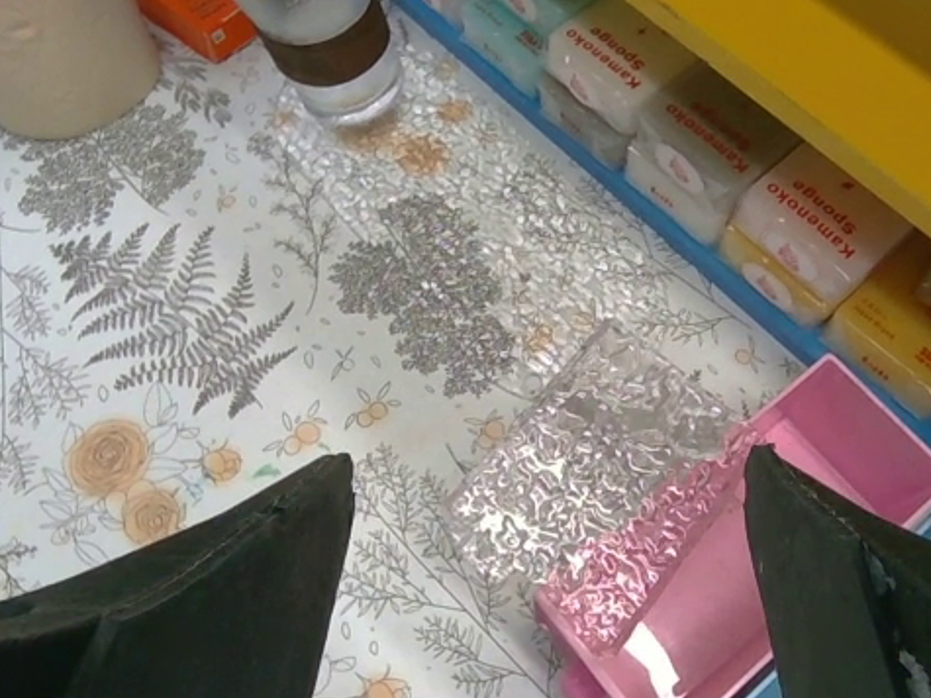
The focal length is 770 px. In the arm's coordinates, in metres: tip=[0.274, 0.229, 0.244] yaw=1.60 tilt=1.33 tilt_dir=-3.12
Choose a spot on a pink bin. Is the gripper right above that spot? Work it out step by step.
Pink bin: at (696, 648)
Spot straight below the gripper: (540, 608)
Error right in the image ≈ 0.072 m
Error up in the image ≈ -0.005 m
Image right, in the arm's axes = (cos(yaw), sin(yaw)) = (cos(1.60), sin(1.60)) = (-0.029, 1.000)
Image up, in the arm's axes = (-sin(yaw), cos(yaw)) = (-1.000, -0.029)
Move = error right × image right + error up × image up = 0.072 × (-0.029, 1.000) + (-0.005) × (-1.000, -0.029) = (0.003, 0.072) m
Goal = tip + move = (0.274, 0.229) + (0.003, 0.072) = (0.277, 0.301) m
Distance to move = √(0.003² + 0.072²) = 0.072 m
Lined up (within 0.02 m)? 0.072 ≥ 0.02, so no
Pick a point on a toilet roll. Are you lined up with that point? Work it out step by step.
Toilet roll: at (34, 20)
Spot straight below the gripper: (540, 608)
Error right in the image ≈ -0.267 m
Error up in the image ≈ 0.289 m
Image right, in the arm's axes = (cos(yaw), sin(yaw)) = (cos(1.60), sin(1.60)) = (-0.029, 1.000)
Image up, in the arm's axes = (-sin(yaw), cos(yaw)) = (-1.000, -0.029)
Move = error right × image right + error up × image up = -0.267 × (-0.029, 1.000) + 0.289 × (-1.000, -0.029) = (-0.281, -0.275) m
Goal = tip + move = (0.274, 0.229) + (-0.281, -0.275) = (-0.007, -0.046) m
Distance to move = √((-0.281)² + (-0.275)²) = 0.393 m
Lined up (within 0.02 m)? 0.393 ≥ 0.02, so no
